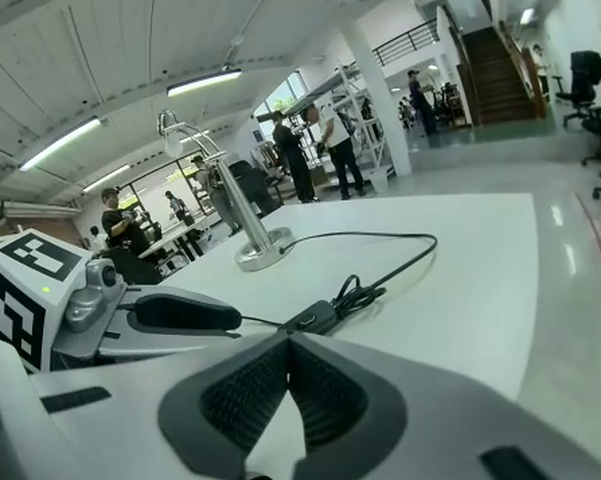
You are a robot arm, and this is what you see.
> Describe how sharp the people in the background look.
Somewhat soft and low in detail.
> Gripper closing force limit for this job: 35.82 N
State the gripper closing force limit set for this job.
The gripper closing force limit is 35.82 N.
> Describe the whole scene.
A wide-angle view looks over a white table holding a silver desk lamp with a black cord, with gripper jaws in the foreground. Behind the table, several people stand or work in a large, bright indoor workspace. A staircase rises in the background near the upper right.
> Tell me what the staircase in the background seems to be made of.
The staircase looks like it is made of dark brown wood.
> From this vantage point, how far off is the surface at (x=328, y=245)?
Approximately 38.6 centimetres.
